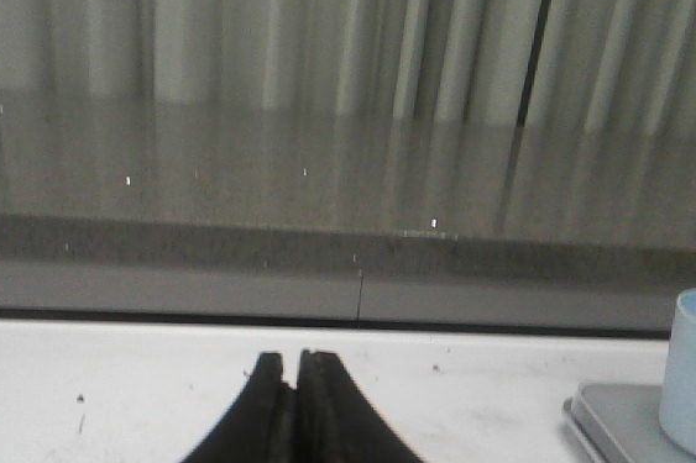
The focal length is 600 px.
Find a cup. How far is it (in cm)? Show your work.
Pixel: (678, 401)
Edge pixels: (677, 300), (677, 442)
Span in the image = 442 - 300 = 142 px
Physical span: about 8.6 cm
Distance = focal length * physical span / span in the image = 600 * 8.6 / 142 = 36.3 cm
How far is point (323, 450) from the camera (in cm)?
8.6
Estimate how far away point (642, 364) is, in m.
0.539
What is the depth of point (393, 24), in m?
1.081
